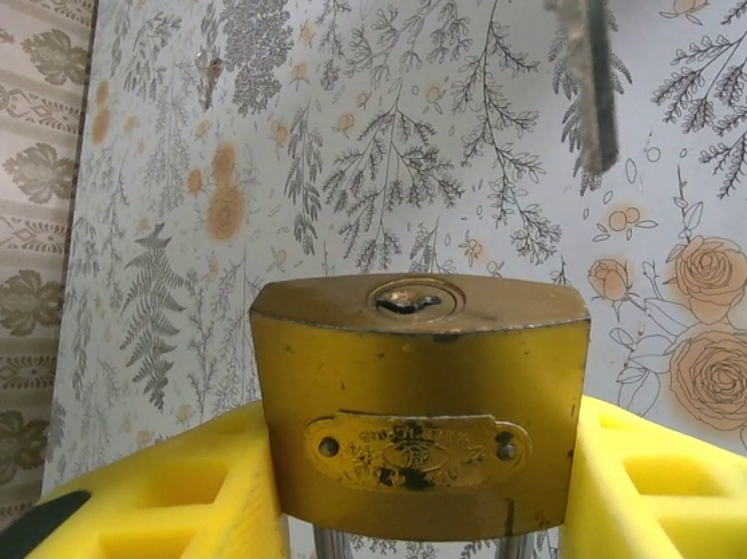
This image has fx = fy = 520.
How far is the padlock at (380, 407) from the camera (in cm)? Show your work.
Actual size ≈ 4.7 cm
Edges: (264, 407), (580, 407)
Size in pixels = 580 - 264 = 316 px
Distance from the camera = focal length · actual size / size in pixels = 520 · 4.7 / 316 = 7.7 cm
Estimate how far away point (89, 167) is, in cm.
55.4
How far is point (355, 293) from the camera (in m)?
0.079
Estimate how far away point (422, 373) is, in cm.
6.9
